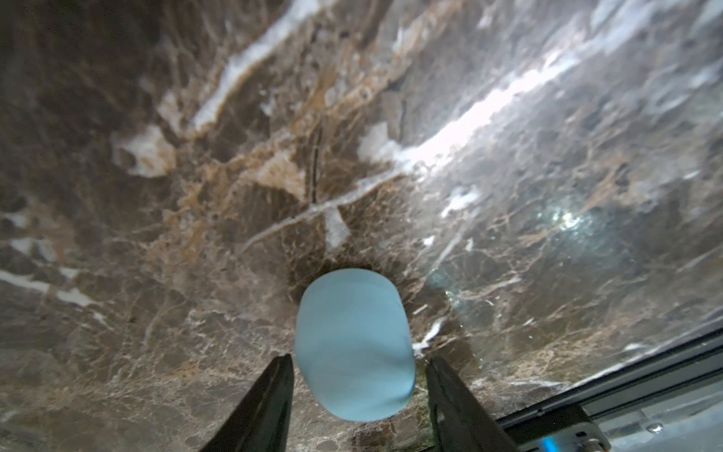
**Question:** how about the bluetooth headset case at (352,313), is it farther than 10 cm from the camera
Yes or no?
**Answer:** no

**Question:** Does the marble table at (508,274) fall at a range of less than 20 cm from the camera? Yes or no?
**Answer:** yes

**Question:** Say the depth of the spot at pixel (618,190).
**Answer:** approximately 8.4 cm

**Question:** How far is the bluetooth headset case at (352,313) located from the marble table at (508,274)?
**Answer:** approximately 6.6 cm

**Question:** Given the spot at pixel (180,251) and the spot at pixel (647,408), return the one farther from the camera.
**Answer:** the spot at pixel (647,408)

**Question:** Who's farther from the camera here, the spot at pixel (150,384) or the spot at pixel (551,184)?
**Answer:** the spot at pixel (150,384)

